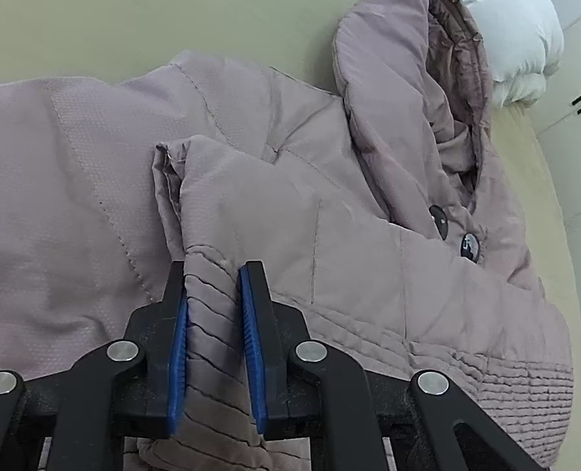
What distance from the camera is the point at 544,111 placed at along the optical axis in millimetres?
1789

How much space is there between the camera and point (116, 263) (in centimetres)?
13.6

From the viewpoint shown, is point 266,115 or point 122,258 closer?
point 122,258

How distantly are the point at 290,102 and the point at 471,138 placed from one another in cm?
23.7

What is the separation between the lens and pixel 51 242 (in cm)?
12.2

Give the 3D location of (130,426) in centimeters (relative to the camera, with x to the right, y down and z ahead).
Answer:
(-2.9, 3.9, 6.8)

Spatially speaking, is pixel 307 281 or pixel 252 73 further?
pixel 252 73

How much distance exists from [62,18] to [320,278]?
0.710 ft

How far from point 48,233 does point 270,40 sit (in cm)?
27.8

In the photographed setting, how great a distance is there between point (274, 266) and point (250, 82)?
13.1cm

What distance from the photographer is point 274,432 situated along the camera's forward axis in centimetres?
7.4

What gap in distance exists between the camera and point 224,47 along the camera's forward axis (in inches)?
11.02

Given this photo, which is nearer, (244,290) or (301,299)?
(244,290)

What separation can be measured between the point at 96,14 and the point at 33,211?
0.17m

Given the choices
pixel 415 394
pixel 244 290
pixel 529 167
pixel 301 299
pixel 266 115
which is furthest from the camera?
pixel 529 167

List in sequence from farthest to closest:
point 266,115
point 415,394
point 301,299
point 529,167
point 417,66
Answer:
point 529,167 → point 417,66 → point 266,115 → point 301,299 → point 415,394

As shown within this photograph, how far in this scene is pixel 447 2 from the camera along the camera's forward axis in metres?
0.38

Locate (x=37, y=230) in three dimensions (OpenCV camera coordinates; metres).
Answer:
(-0.088, 0.001, 0.119)

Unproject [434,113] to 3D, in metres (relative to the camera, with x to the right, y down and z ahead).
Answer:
(0.142, -0.111, 0.354)

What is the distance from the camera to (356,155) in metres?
0.27

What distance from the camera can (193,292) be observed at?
116mm

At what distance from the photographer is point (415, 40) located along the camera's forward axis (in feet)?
1.07

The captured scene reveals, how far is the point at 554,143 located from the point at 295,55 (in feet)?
6.47
